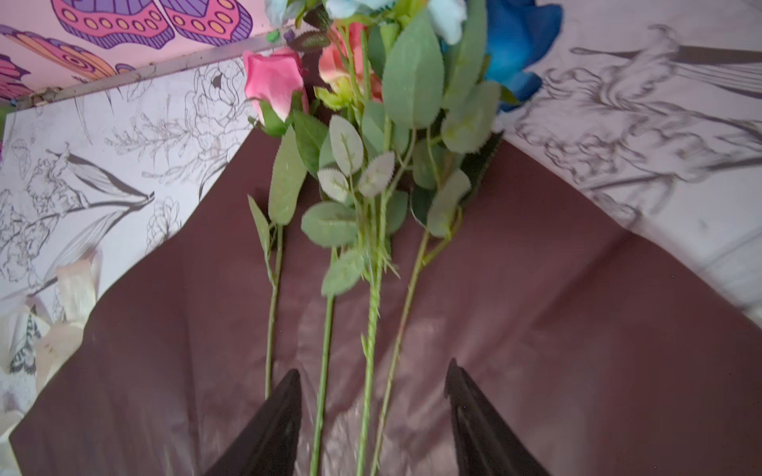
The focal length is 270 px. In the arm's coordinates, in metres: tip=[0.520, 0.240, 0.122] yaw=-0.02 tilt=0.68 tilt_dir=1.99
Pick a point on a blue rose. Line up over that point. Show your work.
Blue rose: pixel (522, 25)
Where the gripper would land: (418, 327)
Error right in the picture ≈ 0.068 m
Error up in the picture ≈ 0.156 m
Picture right, in the arm's axes = (cos(yaw), sin(yaw)) = (cos(-0.02), sin(-0.02)) = (1.000, -0.020)
Picture up, in the arm's axes = (-sin(yaw), cos(yaw)) = (0.020, 1.000)
Move = error right × picture right + error up × picture up = 0.068 × (1.000, -0.020) + 0.156 × (0.020, 1.000) = (0.071, 0.155) m
New position = tip + move = (0.520, 0.240) + (0.071, 0.155) = (0.591, 0.395) m
Length of the move = √(0.071² + 0.155²) = 0.170 m
Lined up before moving (within 0.02 m)? 0.170 ≥ 0.02, so no
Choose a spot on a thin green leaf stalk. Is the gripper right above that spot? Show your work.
Thin green leaf stalk: pixel (279, 227)
Where the gripper would land: (418, 327)
Error right in the picture ≈ -0.118 m
Error up in the picture ≈ 0.074 m
Picture right, in the arm's axes = (cos(yaw), sin(yaw)) = (cos(-0.02), sin(-0.02)) = (1.000, -0.020)
Picture up, in the arm's axes = (-sin(yaw), cos(yaw)) = (0.020, 1.000)
Move = error right × picture right + error up × picture up = -0.118 × (1.000, -0.020) + 0.074 × (0.020, 1.000) = (-0.117, 0.076) m
New position = tip + move = (0.520, 0.240) + (-0.117, 0.076) = (0.403, 0.316) m
Length of the move = √((-0.117)² + 0.076²) = 0.140 m
Lined up (within 0.02 m)? 0.140 ≥ 0.02, so no
